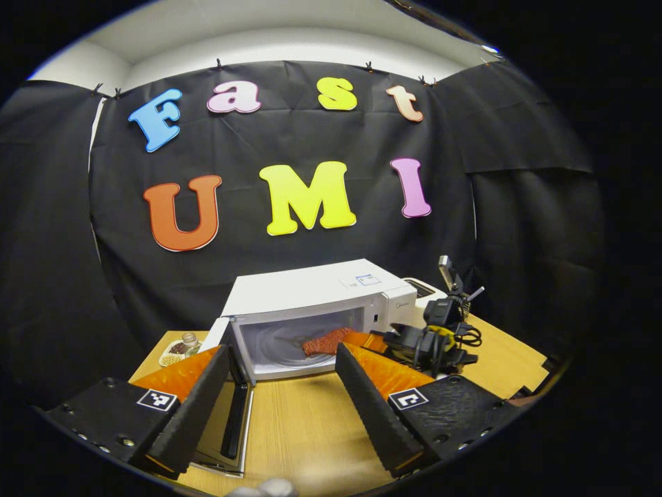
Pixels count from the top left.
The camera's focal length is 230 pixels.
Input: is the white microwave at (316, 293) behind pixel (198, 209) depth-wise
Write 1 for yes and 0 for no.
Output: 0
